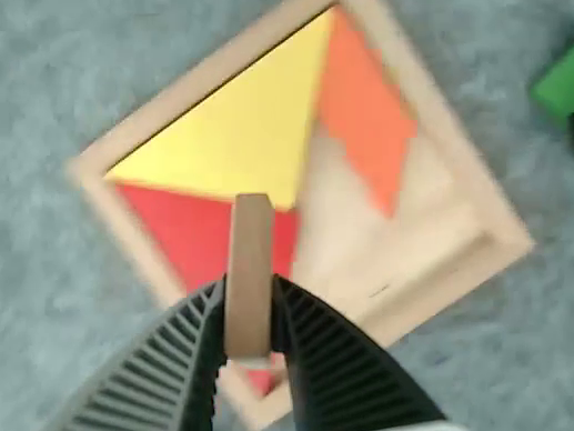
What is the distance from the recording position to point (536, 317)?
0.179m

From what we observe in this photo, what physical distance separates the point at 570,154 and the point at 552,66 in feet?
0.099

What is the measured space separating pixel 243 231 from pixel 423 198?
81 millimetres

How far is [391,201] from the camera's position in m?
0.170

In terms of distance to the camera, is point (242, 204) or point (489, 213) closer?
point (242, 204)

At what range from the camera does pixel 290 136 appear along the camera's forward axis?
16.3 centimetres

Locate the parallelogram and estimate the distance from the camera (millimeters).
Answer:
(364, 127), 168 millimeters

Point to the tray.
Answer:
[404,261]

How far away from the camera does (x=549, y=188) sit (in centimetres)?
17.2

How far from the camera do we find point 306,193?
0.560 ft

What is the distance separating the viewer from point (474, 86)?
0.171 meters

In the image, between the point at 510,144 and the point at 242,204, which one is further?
the point at 510,144

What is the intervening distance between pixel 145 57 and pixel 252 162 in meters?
0.053

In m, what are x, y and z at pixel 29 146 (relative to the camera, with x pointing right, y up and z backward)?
(-0.092, 0.025, -0.182)

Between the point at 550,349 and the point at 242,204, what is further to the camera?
the point at 550,349

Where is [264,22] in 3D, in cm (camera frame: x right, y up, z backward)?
(-0.7, 6.1, -16.2)

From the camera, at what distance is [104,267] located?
184 millimetres

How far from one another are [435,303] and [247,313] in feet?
0.290

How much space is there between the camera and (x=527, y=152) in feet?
0.567
